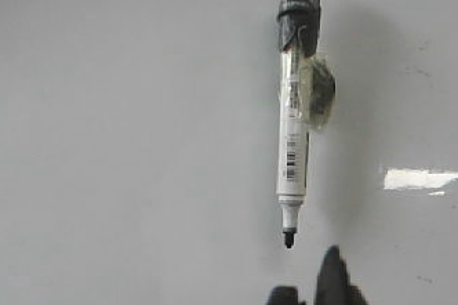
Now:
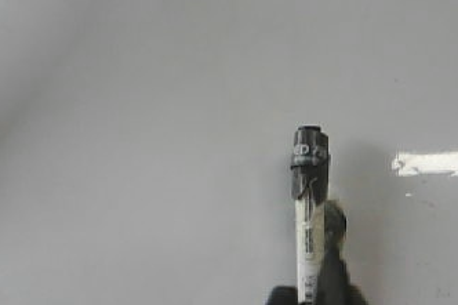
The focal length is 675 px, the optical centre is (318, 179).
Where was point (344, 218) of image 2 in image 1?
[333, 82]
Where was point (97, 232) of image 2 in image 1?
[61, 90]
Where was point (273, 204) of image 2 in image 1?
[257, 68]
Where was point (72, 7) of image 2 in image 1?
out of view
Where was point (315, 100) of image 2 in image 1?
out of view
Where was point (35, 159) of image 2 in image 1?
out of view
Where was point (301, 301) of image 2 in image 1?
on the gripper
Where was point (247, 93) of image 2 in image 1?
out of view
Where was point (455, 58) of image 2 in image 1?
out of view
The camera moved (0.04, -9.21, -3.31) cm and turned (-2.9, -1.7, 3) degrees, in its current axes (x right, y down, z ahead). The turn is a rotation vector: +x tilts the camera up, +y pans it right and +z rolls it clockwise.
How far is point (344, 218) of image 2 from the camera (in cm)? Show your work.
Match in image 1: (333, 82)
Lens distortion: small
With the camera's turn undone = (333, 82) rotated by (2.9, 1.7, -3) degrees = (347, 46)
Shift in y = 46 - 218 = -172 px
Pixels from centre = 46 - 179 = -133 px
Depth = (focal length · move down - pixels from centre · move ahead) / shift = (675 · (-9.21) - (-133) · (-3.31)) / (-172) = (-6216.75 - 440.23) / (-172) = -6656.98 / (-172) = 38.7 cm
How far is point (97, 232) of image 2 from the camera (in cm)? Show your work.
Match in image 1: (61, 90)
Lens distortion: small
With the camera's turn undone = (61, 90) rotated by (2.9, 1.7, -3) degrees = (77, 69)
Shift in y = 69 - 232 = -163 px
Pixels from centre = 69 - 179 = -110 px
Depth = (focal length · move down - pixels from centre · move ahead) / shift = (675 · (-9.21) - (-110) · (-3.31)) / (-163) = (-6216.75 - 364.1) / (-163) = -6580.85 / (-163) = 40.4 cm
